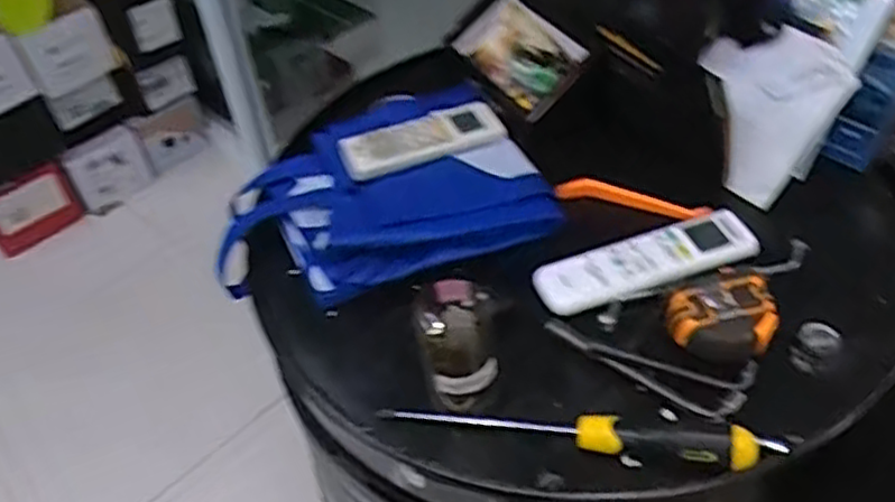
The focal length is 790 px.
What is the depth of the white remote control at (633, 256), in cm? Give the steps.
Edge pixels: (539, 297), (749, 231)
Real span parallel to the image plane ≈ 17.8 cm
Apparent span = √((749 - 539)² + (297 - 231)²) = 220 px
Distance = focal length · real span / apparent span = 790 · 17.8 / 220 = 63.9 cm
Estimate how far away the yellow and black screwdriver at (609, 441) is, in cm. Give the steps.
Edge pixels: (378, 410), (760, 459)
Real span parallel to the image plane ≈ 26.3 cm
Apparent span = √((760 - 378)² + (459 - 410)²) = 385 px
Distance = focal length · real span / apparent span = 790 · 26.3 / 385 = 54.0 cm
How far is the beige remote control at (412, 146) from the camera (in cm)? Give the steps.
Edge pixels: (343, 166), (499, 119)
Real span parallel to the image plane ≈ 15.5 cm
Apparent span = √((499 - 343)² + (166 - 119)²) = 163 px
Distance = focal length · real span / apparent span = 790 · 15.5 / 163 = 75.1 cm
